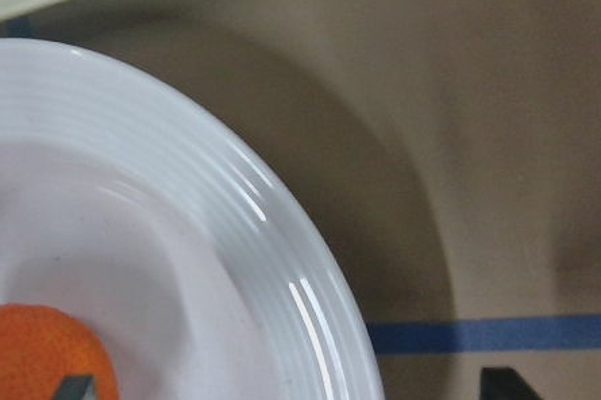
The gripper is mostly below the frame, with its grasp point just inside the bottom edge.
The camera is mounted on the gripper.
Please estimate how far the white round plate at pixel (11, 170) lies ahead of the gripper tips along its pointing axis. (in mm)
about 53 mm
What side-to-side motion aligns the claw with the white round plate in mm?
left 87 mm
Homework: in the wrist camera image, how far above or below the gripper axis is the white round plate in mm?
up 48 mm
